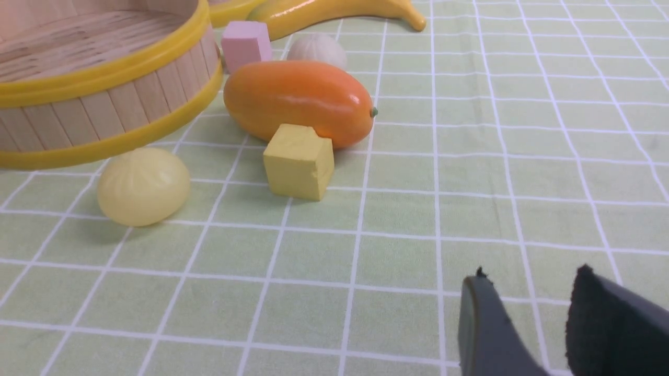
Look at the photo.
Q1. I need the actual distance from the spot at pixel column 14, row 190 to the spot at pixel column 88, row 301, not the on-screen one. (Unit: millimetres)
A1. 130

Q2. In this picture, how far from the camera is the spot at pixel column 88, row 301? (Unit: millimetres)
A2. 266

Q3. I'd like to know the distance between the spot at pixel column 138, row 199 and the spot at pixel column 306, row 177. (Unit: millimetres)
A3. 101

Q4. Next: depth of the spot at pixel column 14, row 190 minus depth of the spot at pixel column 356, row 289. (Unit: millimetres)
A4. 72

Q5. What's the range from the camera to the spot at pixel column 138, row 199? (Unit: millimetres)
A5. 284

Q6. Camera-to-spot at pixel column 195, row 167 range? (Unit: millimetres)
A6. 344

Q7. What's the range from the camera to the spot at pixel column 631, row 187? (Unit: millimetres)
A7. 311

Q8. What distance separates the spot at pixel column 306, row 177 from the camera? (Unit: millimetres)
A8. 302

